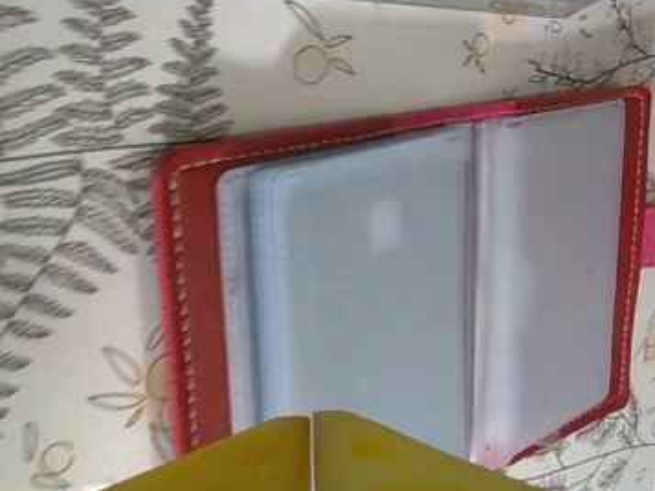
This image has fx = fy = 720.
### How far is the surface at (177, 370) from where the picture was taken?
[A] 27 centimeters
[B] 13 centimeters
B

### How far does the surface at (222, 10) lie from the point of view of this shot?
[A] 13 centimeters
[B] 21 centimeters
A

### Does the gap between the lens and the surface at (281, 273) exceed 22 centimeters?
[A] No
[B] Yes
A

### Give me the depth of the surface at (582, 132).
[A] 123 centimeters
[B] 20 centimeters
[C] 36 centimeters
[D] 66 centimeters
B

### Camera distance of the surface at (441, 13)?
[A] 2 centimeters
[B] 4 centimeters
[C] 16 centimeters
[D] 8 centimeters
C

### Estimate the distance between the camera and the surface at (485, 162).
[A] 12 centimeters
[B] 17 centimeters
B

